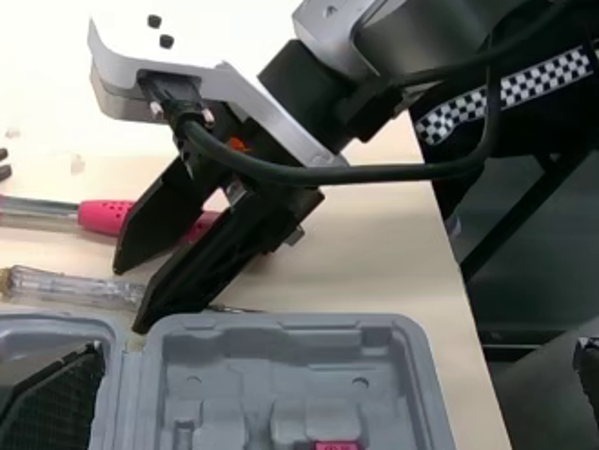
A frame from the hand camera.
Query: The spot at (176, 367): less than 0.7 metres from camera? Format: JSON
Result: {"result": true}
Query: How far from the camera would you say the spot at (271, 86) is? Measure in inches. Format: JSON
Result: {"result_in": 12.4}
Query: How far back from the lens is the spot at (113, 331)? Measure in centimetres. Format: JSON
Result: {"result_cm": 29.7}
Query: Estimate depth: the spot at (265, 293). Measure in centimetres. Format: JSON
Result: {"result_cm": 37.0}
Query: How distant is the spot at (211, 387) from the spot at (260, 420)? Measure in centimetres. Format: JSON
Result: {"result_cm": 2.5}
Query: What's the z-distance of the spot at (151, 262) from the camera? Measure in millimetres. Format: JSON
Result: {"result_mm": 361}
